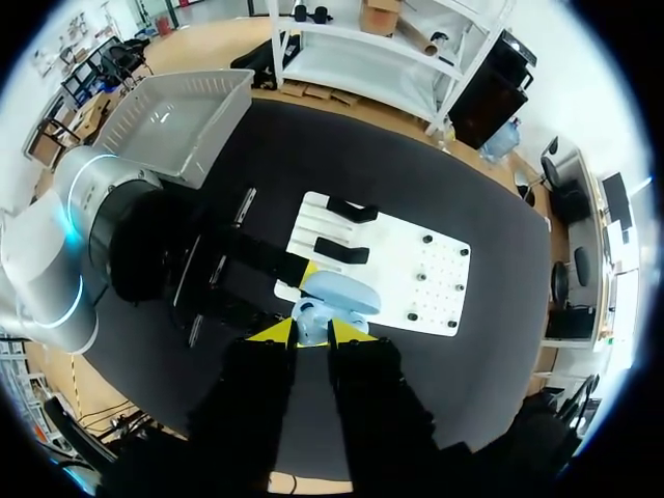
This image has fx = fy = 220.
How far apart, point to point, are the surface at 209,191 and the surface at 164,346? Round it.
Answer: 26 centimeters.
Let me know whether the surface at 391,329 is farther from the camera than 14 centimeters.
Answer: Yes.
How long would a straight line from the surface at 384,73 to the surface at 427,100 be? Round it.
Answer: 38 centimeters.
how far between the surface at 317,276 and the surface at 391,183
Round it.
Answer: 27 centimeters.
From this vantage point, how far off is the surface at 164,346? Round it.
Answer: 25 centimeters.
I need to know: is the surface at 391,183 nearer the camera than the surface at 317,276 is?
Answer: No.
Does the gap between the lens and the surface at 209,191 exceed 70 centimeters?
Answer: No.
